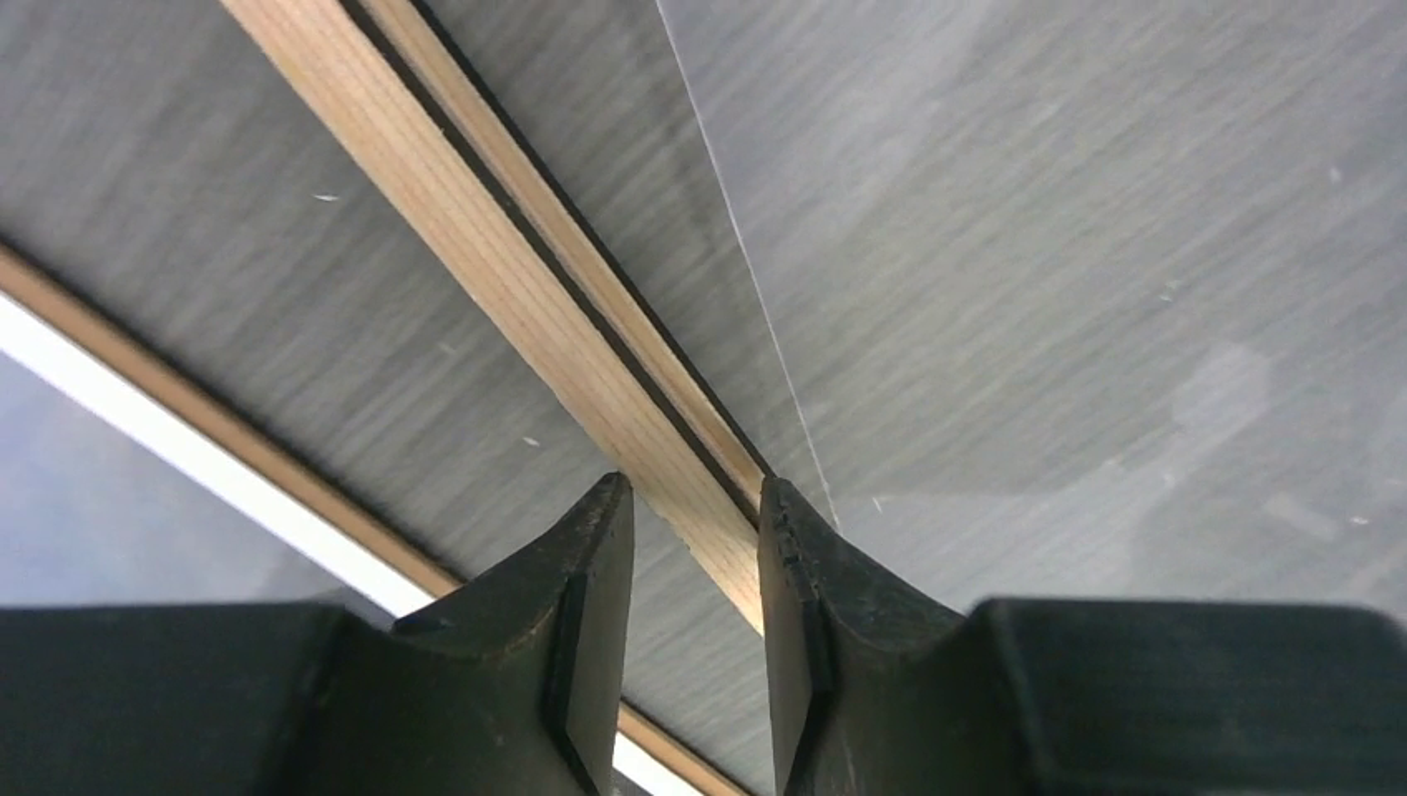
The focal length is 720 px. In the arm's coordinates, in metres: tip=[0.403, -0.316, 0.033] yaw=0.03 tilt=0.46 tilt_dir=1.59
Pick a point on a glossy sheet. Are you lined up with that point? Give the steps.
Glossy sheet: pixel (1067, 194)
Where the gripper would land: (691, 488)
Error right in the picture ≈ 0.072 m
Error up in the picture ≈ 0.058 m
Picture right, in the arm's axes = (cos(yaw), sin(yaw)) = (cos(0.03), sin(0.03)) = (1.000, 0.030)
Picture up, in the arm's axes = (-sin(yaw), cos(yaw)) = (-0.030, 1.000)
Move = error right * picture right + error up * picture up = 0.072 * (1.000, 0.030) + 0.058 * (-0.030, 1.000) = (0.070, 0.060) m
Target = tip + move = (0.403, -0.316) + (0.070, 0.060) = (0.473, -0.256) m
Distance to move = sqrt(0.070^2 + 0.060^2) = 0.092 m
Lined up (within 0.02 m)? 0.092 >= 0.02, so no
